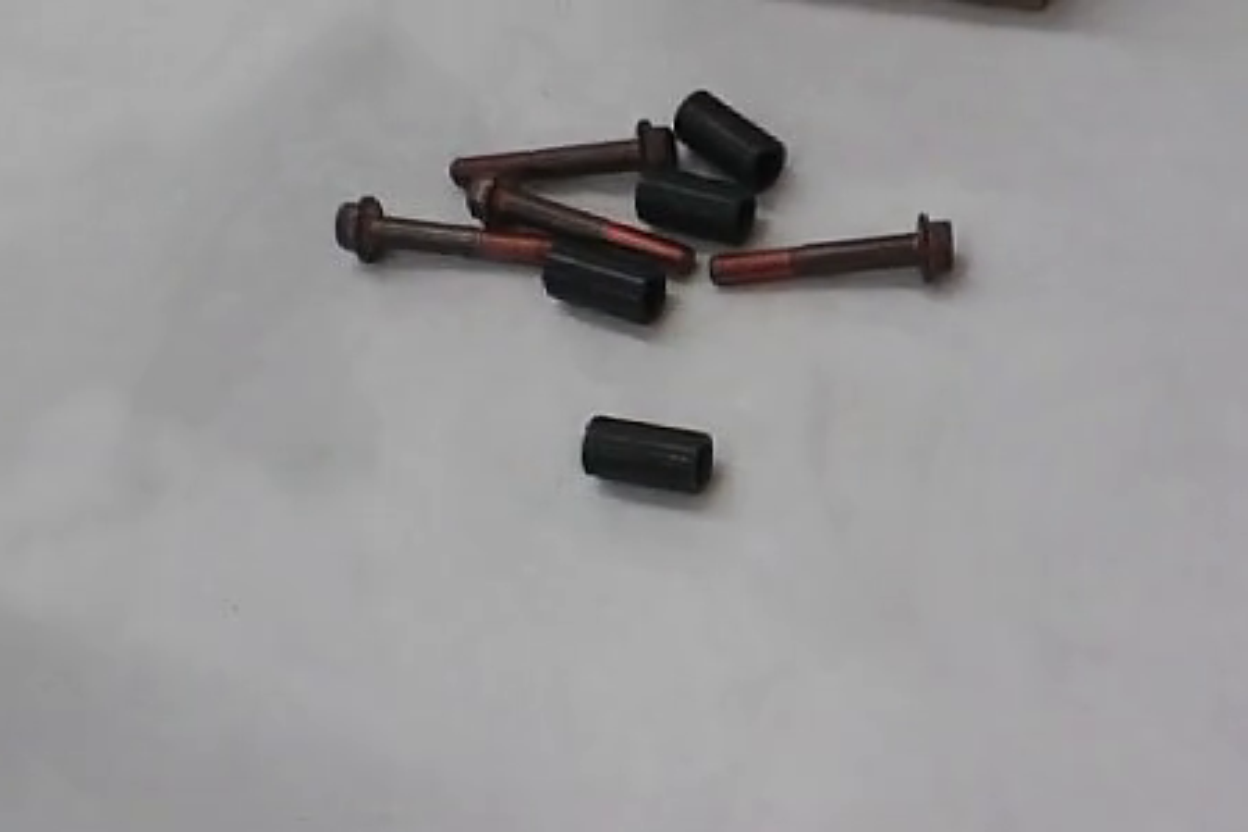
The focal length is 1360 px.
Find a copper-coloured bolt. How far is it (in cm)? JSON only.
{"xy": [650, 151], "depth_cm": 42.6}
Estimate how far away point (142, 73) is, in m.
0.484
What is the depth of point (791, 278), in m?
0.414
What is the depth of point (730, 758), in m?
0.355
